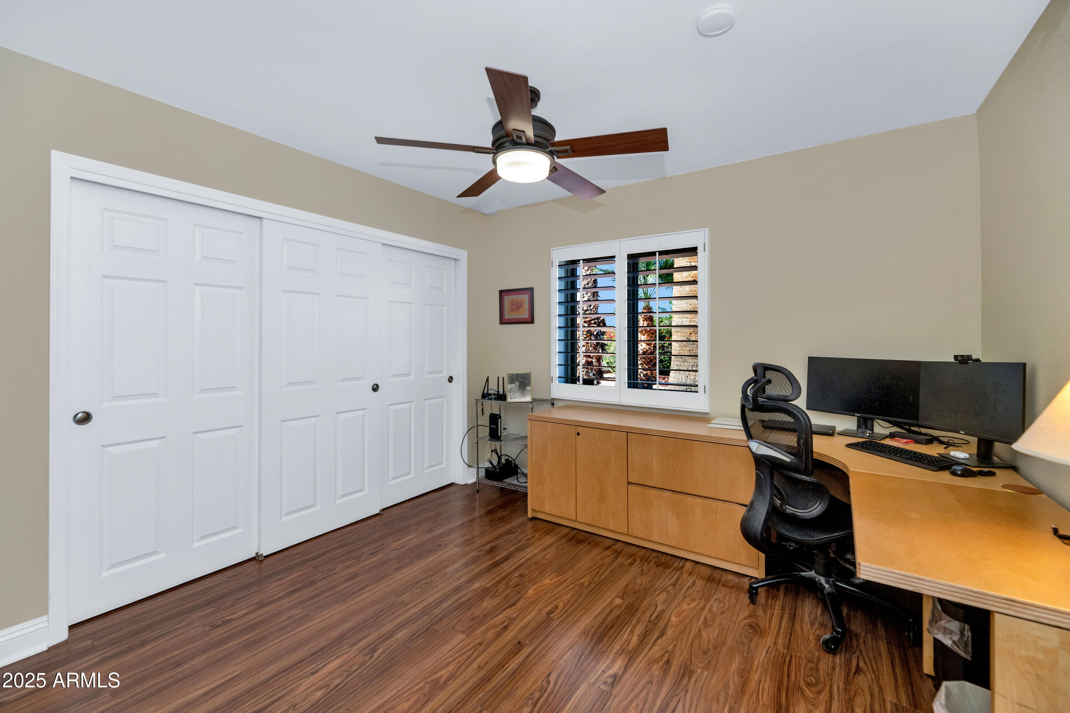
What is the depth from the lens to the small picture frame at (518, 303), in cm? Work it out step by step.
Edges: (516, 288), (516, 324)
Real size across the view ~ 31.3 cm
Size in the image = 324 - 288 = 36 px
Focal length ~ 420 px
Depth = focal length * real size / size in the image = 420 * 31.3 / 36 = 365.2 cm
